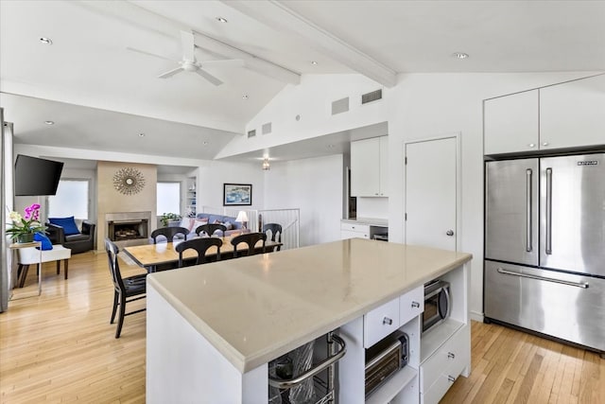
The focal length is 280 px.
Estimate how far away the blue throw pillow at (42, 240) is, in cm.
461.7
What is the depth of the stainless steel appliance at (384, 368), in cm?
144.0
